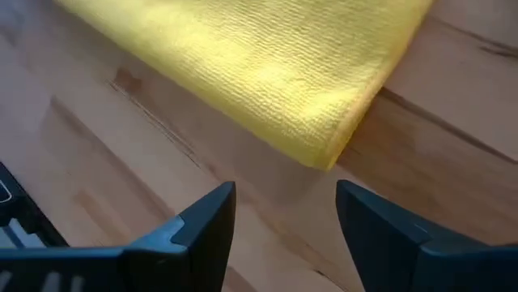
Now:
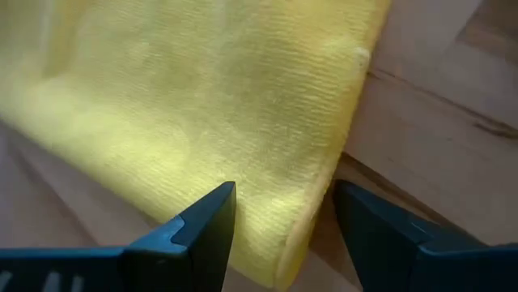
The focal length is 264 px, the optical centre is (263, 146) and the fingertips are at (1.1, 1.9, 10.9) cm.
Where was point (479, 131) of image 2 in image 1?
[483, 53]
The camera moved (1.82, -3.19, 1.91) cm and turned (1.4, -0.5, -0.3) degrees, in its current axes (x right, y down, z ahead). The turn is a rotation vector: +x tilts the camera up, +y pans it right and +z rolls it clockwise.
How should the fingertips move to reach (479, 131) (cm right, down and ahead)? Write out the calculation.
In image 1: (483, 53)
Lens distortion: small
Without the rotation = (483, 53) rotated by (-1.4, 0.5, 0.3) degrees = (486, 61)
Disparity in y = 61 − 131 = -70 px
Pixels from centre = 61 − 146 = -85 px
Depth = (focal length × move down − pixels from centre × move ahead) / disparity = (264 × (-3.19) − (-85) × 1.91) / (-70) = (-842.16 − (-162.35)) / (-70) = -679.81 / (-70) = 9.7 cm
Right of the camera ≈ 8.1 cm
Down from the camera ≈ -0.6 cm
From the fingertips = (right, down, depth) − fingertips = (8.1, -0.6, 9.7) − (1.1, 1.9, 10.9) = (7.0, -2.5, -1.2) cm
Is that point where the fingertips would close? no
